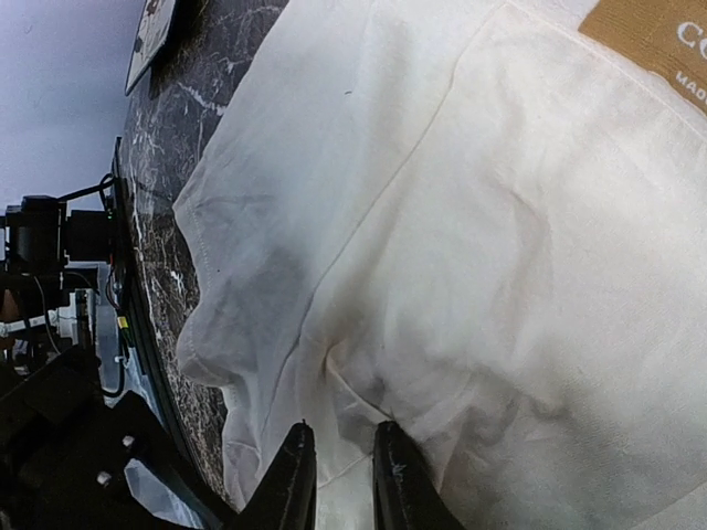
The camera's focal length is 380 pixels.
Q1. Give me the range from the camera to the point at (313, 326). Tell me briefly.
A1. Maybe 113 mm.

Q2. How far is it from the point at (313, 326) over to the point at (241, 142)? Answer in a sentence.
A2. It comes to 94 mm.

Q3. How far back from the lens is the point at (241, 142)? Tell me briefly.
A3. About 159 mm from the camera.

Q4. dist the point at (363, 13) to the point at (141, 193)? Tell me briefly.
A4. Close to 304 mm.

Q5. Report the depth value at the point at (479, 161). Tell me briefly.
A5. Maybe 75 mm.

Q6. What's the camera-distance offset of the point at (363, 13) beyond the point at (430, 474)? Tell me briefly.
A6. 23 mm behind.

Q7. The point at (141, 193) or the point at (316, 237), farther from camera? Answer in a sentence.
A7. I'd go with the point at (141, 193).

